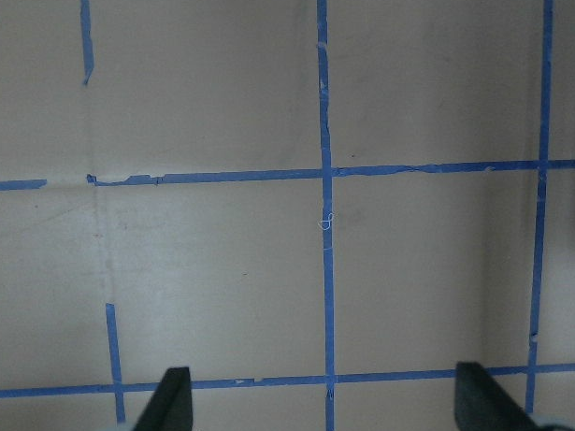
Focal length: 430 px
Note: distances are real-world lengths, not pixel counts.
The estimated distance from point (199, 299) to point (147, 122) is 201 mm.
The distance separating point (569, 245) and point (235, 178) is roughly 383 mm.
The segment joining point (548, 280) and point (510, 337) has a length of 79 mm.
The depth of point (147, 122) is 460 mm.
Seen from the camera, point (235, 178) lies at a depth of 470 mm.
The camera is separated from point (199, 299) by 488 mm.
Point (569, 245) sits 488 mm from the camera.
